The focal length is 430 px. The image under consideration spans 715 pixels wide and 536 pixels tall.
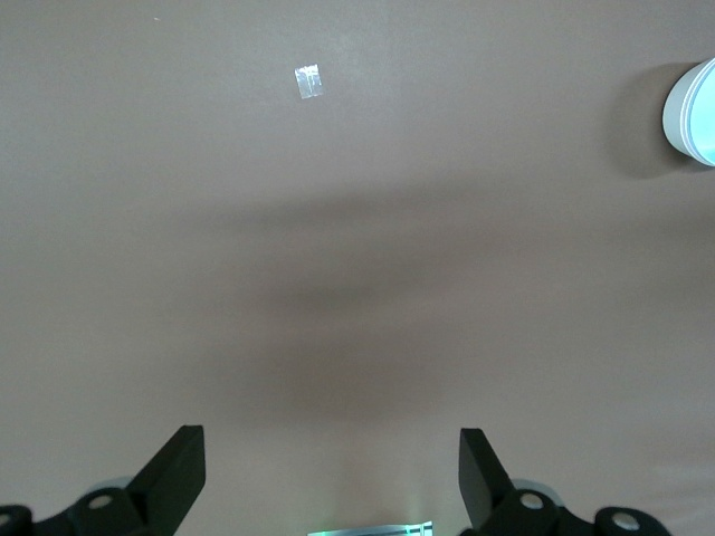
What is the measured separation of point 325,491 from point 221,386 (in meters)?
0.227

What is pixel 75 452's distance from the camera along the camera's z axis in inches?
23.63

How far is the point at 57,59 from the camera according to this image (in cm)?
43.8

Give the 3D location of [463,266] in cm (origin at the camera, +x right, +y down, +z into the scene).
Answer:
(12.4, -0.8, 52.8)

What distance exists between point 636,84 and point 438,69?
218 mm

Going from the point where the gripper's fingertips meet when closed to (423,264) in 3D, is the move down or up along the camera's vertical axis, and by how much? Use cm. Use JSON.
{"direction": "up", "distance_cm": 7.3}

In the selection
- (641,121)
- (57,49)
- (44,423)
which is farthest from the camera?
(44,423)

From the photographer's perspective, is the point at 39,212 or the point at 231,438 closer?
the point at 39,212

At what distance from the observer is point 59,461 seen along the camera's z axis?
0.604 metres

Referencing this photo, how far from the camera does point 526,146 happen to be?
1.585ft

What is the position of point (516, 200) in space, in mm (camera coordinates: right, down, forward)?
(182, -84, 504)

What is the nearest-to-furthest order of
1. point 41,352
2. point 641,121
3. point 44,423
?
point 641,121, point 41,352, point 44,423

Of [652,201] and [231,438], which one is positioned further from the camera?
[231,438]

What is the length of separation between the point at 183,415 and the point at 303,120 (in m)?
0.417

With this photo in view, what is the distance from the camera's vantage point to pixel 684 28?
449mm

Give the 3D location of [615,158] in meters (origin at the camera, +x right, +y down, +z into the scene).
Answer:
(0.291, -0.131, 0.491)

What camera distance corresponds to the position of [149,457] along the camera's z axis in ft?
1.989

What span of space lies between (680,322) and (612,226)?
0.174m

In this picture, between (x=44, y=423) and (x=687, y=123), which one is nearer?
(x=687, y=123)

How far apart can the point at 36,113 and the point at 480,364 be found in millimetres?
591

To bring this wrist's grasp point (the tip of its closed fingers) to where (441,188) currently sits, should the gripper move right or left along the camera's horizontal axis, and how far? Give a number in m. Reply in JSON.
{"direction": "right", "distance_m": 0.103}

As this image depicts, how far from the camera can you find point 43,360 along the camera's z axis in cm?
55.2

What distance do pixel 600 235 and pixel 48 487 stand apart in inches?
32.51

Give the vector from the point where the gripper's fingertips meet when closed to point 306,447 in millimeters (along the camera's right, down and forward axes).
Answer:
(-66, 183, 442)

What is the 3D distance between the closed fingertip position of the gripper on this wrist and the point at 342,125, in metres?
0.377

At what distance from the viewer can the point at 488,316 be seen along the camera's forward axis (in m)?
0.550

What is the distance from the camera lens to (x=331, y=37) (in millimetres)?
439
